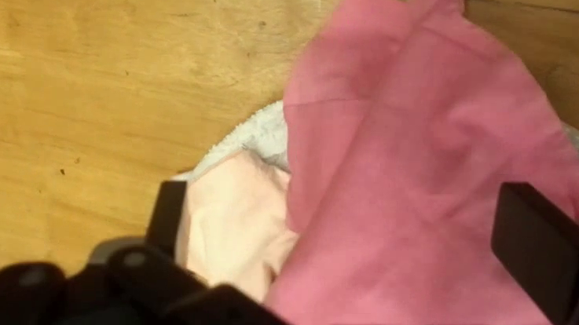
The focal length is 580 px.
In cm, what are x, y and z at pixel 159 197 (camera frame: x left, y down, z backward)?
(3.3, 0.9, -14.4)

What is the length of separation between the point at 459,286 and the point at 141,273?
0.524ft

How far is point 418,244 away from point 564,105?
0.148 m

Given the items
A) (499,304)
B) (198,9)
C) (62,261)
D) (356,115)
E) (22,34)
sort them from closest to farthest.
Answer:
(499,304) → (356,115) → (198,9) → (22,34) → (62,261)

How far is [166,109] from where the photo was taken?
1.255 ft

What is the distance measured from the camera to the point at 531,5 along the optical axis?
0.318 metres

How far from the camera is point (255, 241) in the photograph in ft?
1.152

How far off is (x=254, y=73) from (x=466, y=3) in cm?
13.0

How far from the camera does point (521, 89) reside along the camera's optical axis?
0.237m

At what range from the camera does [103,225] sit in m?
0.419

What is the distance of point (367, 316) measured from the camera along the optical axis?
0.247 metres

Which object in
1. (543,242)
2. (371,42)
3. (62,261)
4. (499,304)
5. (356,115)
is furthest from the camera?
(62,261)

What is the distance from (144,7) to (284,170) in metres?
0.141

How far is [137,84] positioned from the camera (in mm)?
382

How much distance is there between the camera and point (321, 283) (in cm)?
25.3

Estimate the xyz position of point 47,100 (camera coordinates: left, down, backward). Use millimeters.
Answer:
(175, -44, -400)

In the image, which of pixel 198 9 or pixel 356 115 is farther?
pixel 198 9

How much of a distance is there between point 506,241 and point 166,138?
10.60 inches

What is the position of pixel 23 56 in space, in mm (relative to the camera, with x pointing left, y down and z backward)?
(191, -76, -394)

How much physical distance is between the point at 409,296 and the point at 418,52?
0.103 m

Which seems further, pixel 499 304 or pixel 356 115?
pixel 356 115

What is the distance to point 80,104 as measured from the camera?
1.297 ft

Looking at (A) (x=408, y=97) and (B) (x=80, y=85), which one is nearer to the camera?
(A) (x=408, y=97)
